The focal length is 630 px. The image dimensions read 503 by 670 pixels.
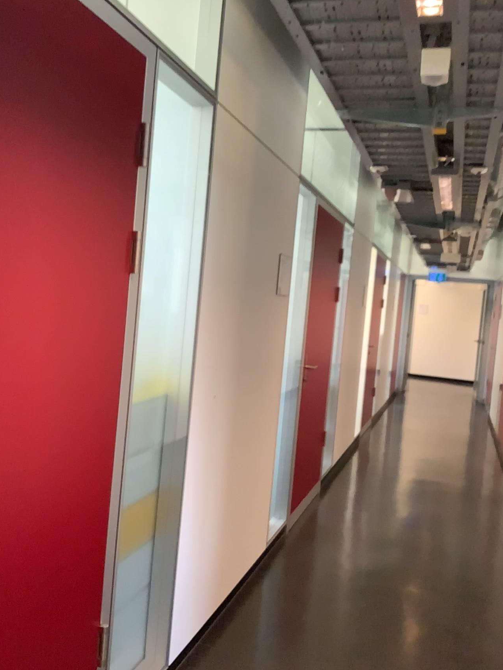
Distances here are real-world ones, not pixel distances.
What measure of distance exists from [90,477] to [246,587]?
1775 millimetres

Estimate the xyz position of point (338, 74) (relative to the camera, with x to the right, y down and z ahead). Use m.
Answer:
(0.33, -0.99, 2.38)

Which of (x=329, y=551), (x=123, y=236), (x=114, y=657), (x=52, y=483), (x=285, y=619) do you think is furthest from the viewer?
(x=329, y=551)

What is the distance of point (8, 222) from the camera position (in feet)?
4.26

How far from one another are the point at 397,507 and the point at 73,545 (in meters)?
3.41

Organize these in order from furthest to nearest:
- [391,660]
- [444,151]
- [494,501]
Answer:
[494,501], [444,151], [391,660]

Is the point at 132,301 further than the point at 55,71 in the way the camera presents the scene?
Yes

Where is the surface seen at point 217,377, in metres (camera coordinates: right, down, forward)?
(-0.14, 0.17, 2.57)

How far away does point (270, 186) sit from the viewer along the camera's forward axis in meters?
2.99

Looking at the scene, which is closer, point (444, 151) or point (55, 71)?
point (55, 71)

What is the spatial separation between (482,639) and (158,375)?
1964mm

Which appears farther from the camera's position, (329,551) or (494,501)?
(494,501)

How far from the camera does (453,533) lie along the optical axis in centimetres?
419

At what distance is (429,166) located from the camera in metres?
3.71

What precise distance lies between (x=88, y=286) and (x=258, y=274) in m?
1.48

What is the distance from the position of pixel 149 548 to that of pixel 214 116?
62.9 inches

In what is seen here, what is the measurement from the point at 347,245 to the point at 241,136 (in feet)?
8.13

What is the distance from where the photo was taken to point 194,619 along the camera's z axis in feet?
8.56

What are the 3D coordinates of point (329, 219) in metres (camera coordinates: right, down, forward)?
(0.53, -0.79, 4.29)

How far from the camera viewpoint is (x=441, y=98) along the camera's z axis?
7.95 ft

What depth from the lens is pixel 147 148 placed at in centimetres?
179

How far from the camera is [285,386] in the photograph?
3.62 metres

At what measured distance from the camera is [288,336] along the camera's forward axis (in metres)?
3.56
